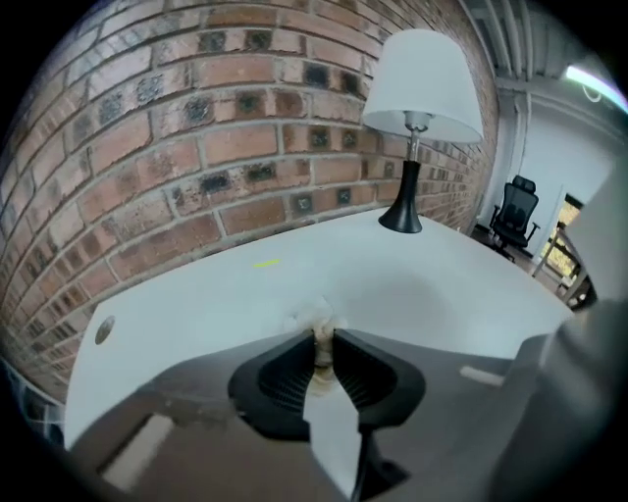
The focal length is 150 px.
depth check: the spot at pixel column 360, row 210 beyond the spot at pixel column 406, row 175?

Yep.

Depth to the spot at pixel column 277, row 254, please.

About 8.8 in.

Guess how far the spot at pixel column 399, row 256 is from the lens.

About 8.2 in.

What distance is the spot at pixel column 203, row 320 from the camera at?

About 5.1 in.

What's the depth to the spot at pixel column 305, row 212?

About 11.5 in.

What distance is the spot at pixel column 386, row 151 from the camera at?

About 12.1 in.

How far does the spot at pixel column 360, row 210 sit from the spot at pixel column 305, row 212?

About 6.0 in.

